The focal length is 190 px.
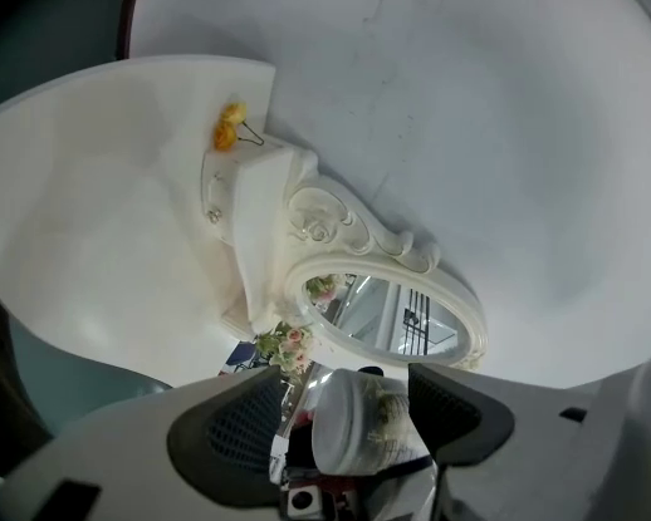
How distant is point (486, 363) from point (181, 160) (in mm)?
1004

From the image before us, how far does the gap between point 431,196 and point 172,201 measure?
410mm

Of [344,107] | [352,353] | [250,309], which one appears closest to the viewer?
[344,107]

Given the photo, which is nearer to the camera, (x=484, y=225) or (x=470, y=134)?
(x=470, y=134)

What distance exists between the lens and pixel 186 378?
454mm

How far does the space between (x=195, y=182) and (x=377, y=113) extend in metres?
0.297

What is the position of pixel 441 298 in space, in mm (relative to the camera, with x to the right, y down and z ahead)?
(245, 77, 352)

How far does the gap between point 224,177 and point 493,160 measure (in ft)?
1.321

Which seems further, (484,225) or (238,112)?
(484,225)

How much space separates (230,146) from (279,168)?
84 millimetres

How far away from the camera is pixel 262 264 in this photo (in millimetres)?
440

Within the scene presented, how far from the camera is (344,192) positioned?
329 millimetres

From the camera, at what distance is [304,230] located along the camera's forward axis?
0.378 metres

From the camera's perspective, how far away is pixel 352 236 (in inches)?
14.30

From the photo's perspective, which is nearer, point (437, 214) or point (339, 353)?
point (437, 214)

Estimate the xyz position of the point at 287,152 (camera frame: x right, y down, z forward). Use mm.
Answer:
(-65, -178, 294)

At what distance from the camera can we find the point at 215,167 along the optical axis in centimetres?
24.2

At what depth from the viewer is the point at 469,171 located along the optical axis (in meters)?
0.246

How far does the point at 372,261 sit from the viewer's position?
37.2 cm

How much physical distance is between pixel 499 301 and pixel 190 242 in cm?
68.6

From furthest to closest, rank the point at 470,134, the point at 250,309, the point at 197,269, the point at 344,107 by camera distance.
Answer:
the point at 250,309 → the point at 197,269 → the point at 344,107 → the point at 470,134

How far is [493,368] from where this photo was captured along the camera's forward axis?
20.31 inches

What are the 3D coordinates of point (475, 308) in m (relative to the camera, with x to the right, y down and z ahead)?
(0.347, 0.107, 0.354)
